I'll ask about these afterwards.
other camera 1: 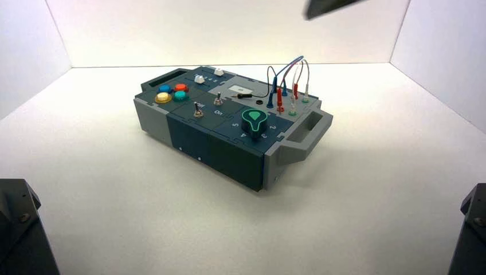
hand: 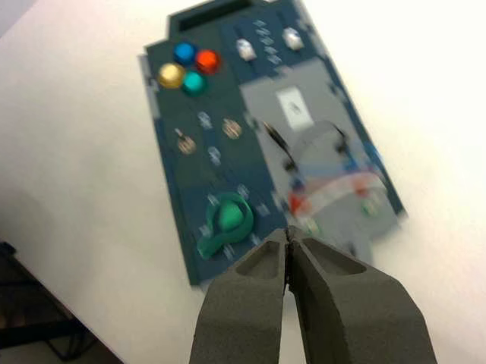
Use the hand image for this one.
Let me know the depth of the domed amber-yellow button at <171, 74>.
Approx. 38.7 centimetres.
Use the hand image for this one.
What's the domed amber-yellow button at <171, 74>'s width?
Approx. 3.1 centimetres.
